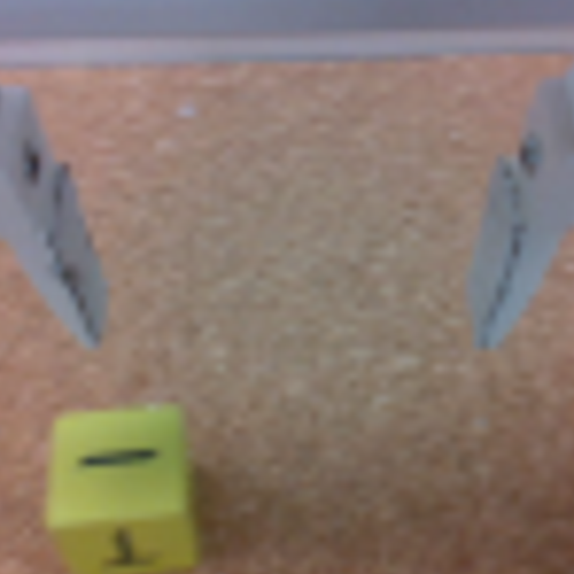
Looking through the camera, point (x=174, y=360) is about 11.3 in away.
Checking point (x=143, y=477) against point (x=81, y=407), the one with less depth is point (x=143, y=477).
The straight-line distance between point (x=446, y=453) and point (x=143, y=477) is 3.9 in.
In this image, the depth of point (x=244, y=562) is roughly 9.3 in.
